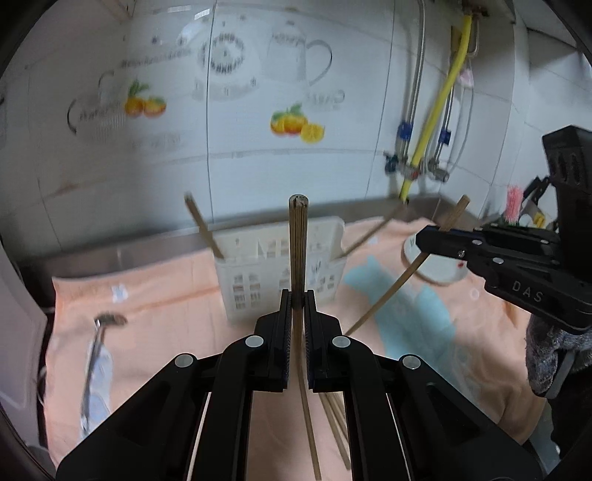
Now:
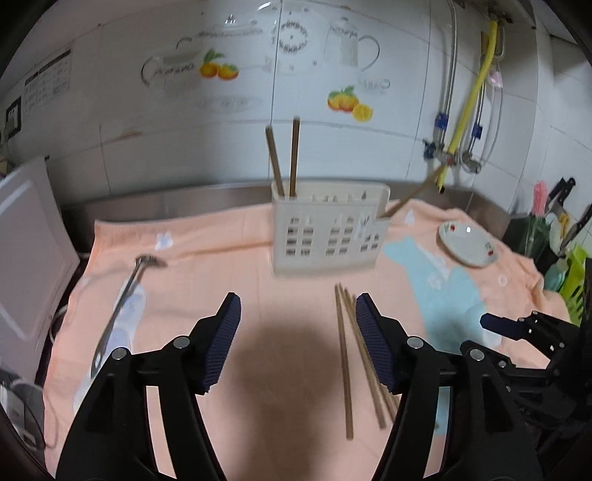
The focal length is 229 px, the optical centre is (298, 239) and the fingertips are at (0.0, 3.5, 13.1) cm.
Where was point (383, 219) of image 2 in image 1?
[337, 260]
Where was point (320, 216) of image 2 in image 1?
[265, 271]
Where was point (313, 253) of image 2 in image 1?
[264, 304]
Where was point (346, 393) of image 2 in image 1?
[310, 439]
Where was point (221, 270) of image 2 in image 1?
[177, 322]
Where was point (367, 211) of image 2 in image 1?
[318, 258]
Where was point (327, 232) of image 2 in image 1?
[275, 284]
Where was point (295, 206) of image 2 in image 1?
[236, 267]
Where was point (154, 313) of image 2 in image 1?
[121, 375]
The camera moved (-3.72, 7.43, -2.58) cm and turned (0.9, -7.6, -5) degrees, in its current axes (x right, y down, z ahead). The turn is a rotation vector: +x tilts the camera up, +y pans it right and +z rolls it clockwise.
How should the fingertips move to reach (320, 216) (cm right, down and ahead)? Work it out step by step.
Match in image 1: (265, 271)
Lens distortion: small
With the camera's turn undone = (265, 271) rotated by (-0.9, 7.6, 5) degrees = (293, 273)
Disparity in y = 273 - 216 = 57 px
Pixels from centre = 273 - 239 = 34 px
Depth = (focal length * move down - pixels from centre * move ahead) / disparity = (229 * 7.43 - 34 * (-2.58)) / 57 = (1701.47 - (-87.72)) / 57 = 1789.19 / 57 = 31.4 cm
Right of the camera = (x - centre x) * depth / focal length = (320 - 298) * 31.4 / 229 = 3.0 cm
Down from the camera = (y - centre y) * depth / focal length = (216 - 239) * 31.4 / 229 = -3.2 cm
From the fingertips = (right, down, depth) - fingertips = (3.0, -3.2, 31.4) - (0.0, 3.5, 13.1) = (3.0, -6.7, 18.3) cm
Would closing now pinch that exact spot? no
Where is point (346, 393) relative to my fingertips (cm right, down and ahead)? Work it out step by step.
Match in image 1: (310, 439)
Lens distortion: too large to triangulate
Depth by eye: about 21.8 cm
Right of the camera: about 5.7 cm
Down from the camera: about 18.1 cm
From the fingertips = (right, down, depth) - fingertips = (5.7, 18.1, 21.8) - (0.0, 3.5, 13.1) = (5.7, 14.6, 8.7) cm
Would closing now pinch that exact spot? no
